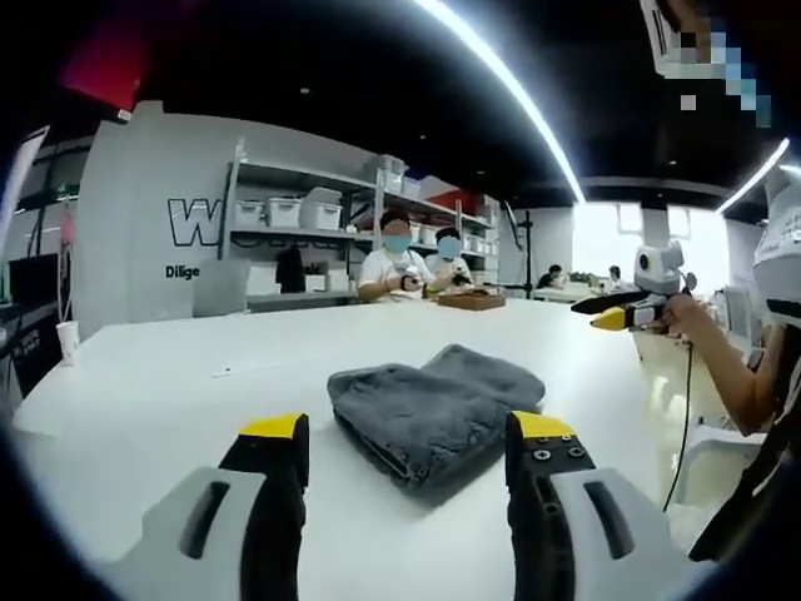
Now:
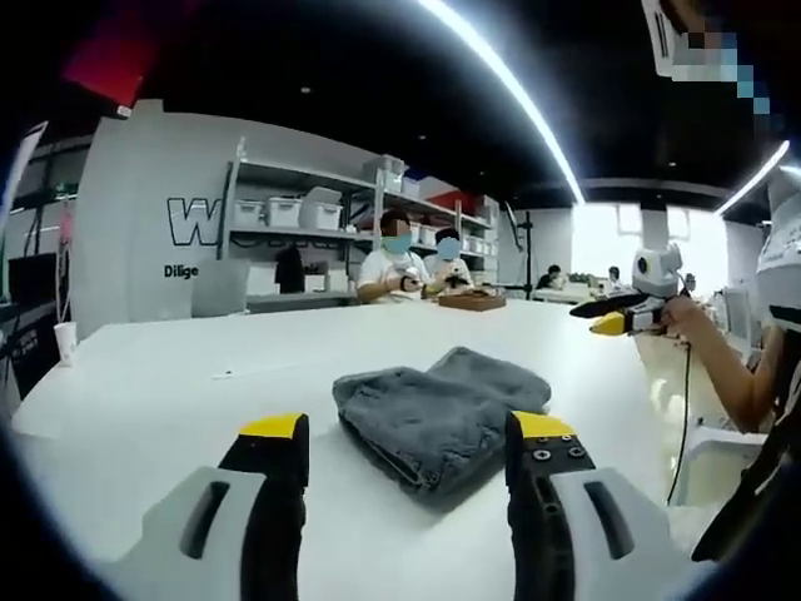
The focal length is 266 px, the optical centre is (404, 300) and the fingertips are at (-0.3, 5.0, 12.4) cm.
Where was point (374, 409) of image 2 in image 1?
[365, 403]
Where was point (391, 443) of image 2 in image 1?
[380, 436]
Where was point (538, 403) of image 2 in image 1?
[532, 401]
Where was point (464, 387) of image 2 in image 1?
[456, 383]
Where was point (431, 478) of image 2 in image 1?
[419, 471]
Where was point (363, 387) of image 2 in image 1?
[357, 383]
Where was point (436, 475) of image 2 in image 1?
[424, 468]
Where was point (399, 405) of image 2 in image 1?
[391, 399]
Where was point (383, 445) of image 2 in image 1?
[373, 438]
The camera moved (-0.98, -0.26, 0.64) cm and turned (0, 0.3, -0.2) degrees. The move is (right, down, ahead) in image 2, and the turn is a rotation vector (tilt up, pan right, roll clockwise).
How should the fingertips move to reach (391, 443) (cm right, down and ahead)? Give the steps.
Same point in image 1: (380, 436)
Lens distortion: too large to triangulate
Depth by eye ≈ 18.8 cm
Right of the camera ≈ -1.1 cm
Down from the camera ≈ 11.3 cm
From the fingertips = (right, down, depth) − fingertips = (-1.1, 11.3, 18.8) − (-0.3, 5.0, 12.4) = (-0.8, 6.3, 6.4) cm
Between the fingers? no
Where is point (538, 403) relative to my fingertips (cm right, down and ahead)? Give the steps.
Same point in image 1: (532, 401)
Lens distortion: too large to triangulate
Depth by eye ≈ 26.9 cm
Right of the camera ≈ 15.9 cm
Down from the camera ≈ 12.2 cm
From the fingertips = (right, down, depth) − fingertips = (15.9, 12.2, 26.9) − (-0.3, 5.0, 12.4) = (16.2, 7.2, 14.5) cm
Between the fingers? no
